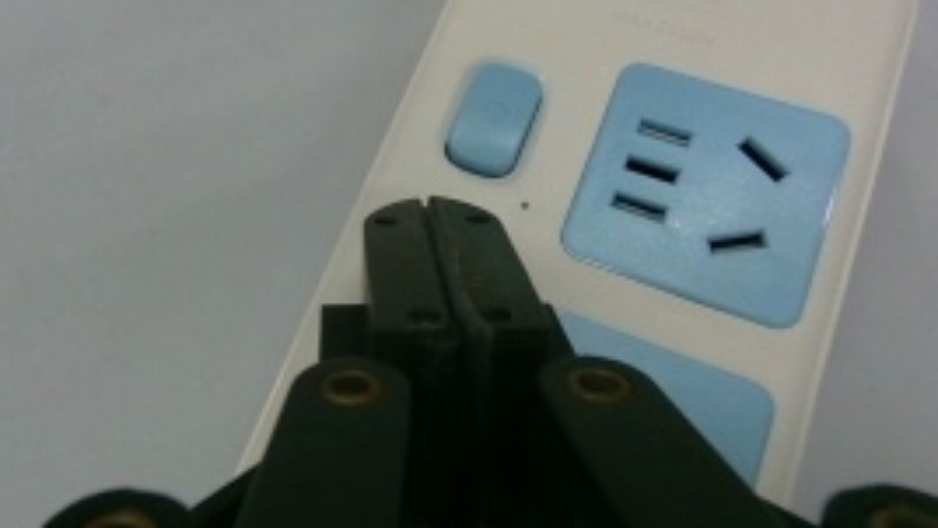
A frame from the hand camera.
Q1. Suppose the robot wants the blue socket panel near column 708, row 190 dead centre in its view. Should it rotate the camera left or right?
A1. right

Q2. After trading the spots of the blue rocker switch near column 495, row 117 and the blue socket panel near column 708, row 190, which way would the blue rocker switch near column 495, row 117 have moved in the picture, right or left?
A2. right

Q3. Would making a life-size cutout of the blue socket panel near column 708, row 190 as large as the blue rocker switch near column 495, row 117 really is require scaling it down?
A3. yes

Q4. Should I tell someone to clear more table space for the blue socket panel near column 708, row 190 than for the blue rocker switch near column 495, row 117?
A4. yes

